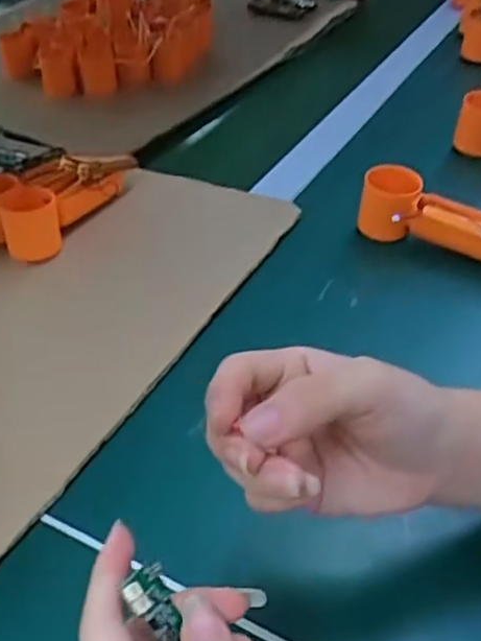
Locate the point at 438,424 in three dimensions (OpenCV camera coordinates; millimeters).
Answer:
(81, 43, 280)

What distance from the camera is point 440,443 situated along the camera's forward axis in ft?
0.928

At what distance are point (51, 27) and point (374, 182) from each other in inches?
19.29

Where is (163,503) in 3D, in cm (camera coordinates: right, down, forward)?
(-4.4, 10.4, 37.8)

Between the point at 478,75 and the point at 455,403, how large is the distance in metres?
0.631

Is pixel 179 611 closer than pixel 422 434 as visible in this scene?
Yes

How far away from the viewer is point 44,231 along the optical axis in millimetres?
529

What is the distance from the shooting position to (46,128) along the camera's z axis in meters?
0.818

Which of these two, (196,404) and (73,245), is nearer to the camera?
(196,404)

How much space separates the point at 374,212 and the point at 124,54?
408 mm

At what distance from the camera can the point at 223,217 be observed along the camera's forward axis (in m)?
0.602

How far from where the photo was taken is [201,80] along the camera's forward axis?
882mm

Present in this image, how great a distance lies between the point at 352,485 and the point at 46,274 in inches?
14.93

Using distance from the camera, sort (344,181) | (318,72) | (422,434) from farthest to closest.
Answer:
(318,72) → (344,181) → (422,434)

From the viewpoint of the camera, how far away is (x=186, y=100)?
2.918 ft

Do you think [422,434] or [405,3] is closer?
[422,434]

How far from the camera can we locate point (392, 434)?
269mm

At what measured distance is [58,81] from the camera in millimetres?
811

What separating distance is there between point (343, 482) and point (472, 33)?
2.276 feet

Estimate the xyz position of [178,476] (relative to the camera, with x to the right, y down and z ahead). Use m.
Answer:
(-0.036, 0.092, 0.393)

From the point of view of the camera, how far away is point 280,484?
231 millimetres

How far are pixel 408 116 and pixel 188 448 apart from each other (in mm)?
507

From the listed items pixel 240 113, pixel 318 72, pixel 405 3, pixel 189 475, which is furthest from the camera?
pixel 405 3
